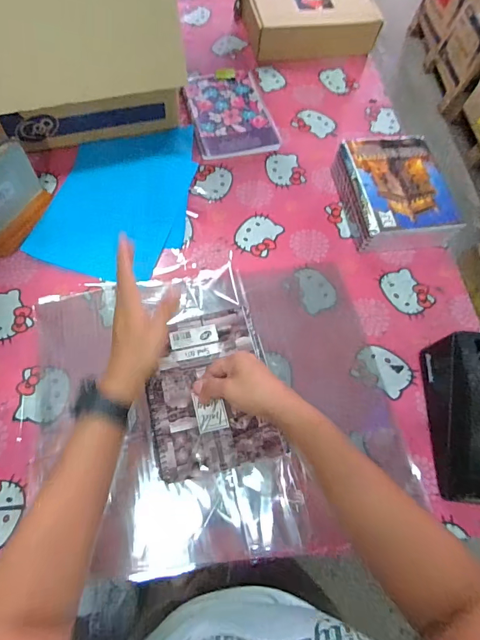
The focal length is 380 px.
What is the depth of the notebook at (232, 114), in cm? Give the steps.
Edge pixels: (220, 70), (242, 156)
Real size ≈ 17.9 cm
Apparent size = √((242 - 220)² + (156 - 70)²) = 89 px
Depth = focal length × real size / apparent size = 380 × 17.9 / 89 = 76.4 cm
